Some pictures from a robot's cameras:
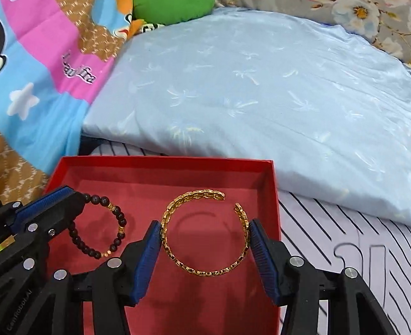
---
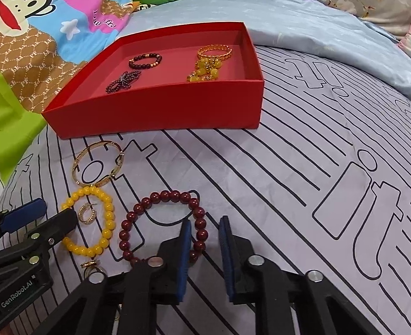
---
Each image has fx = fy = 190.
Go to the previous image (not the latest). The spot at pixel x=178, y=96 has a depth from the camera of 25 centimetres.
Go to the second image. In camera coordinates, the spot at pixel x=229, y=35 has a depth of 29 centimetres.
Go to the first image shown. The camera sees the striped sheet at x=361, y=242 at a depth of 15 centimetres.
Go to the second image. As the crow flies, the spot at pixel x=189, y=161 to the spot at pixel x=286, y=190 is 8 centimetres.
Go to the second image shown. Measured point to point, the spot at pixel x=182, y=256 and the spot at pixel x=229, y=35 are 35 centimetres apart.
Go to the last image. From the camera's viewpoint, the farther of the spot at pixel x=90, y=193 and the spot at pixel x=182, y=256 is the spot at pixel x=90, y=193.
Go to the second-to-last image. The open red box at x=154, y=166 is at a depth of 19 centimetres.
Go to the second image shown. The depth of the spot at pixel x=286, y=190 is 13 centimetres.
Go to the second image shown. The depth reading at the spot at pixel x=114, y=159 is 17 centimetres.
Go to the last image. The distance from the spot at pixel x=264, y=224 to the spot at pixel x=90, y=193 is 14 centimetres.
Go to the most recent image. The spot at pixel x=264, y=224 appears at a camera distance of 12 centimetres.
